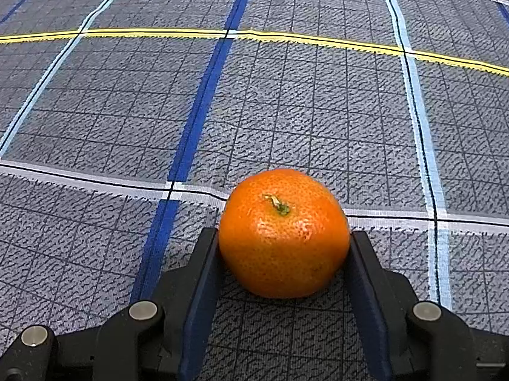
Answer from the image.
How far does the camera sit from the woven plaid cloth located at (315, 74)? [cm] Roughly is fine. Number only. 19
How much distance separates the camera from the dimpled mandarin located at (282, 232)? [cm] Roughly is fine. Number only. 10
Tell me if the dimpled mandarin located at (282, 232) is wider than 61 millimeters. No
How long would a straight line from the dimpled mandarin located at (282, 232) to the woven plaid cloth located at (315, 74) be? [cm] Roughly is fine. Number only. 11
